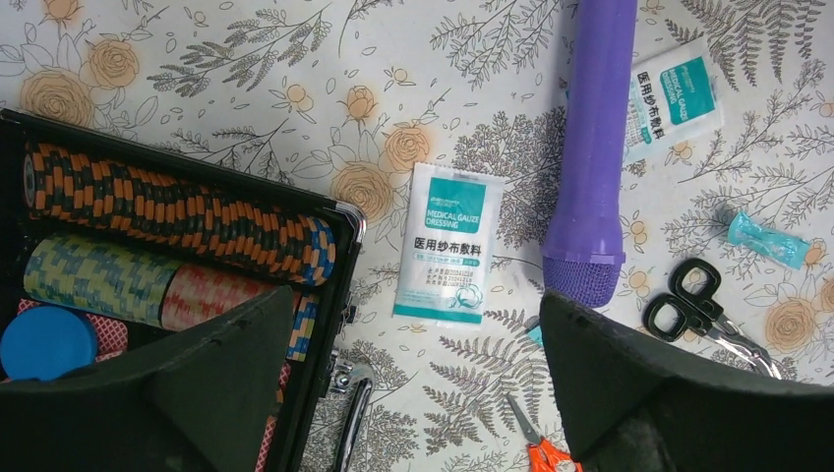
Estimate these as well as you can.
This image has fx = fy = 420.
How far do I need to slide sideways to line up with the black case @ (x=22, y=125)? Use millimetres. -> 203 mm to the left
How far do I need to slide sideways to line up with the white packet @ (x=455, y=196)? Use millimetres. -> 25 mm to the right
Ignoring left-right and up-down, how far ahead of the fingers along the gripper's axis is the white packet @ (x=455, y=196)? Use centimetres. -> 11 cm
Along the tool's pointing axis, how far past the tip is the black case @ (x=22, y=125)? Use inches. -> 4 in
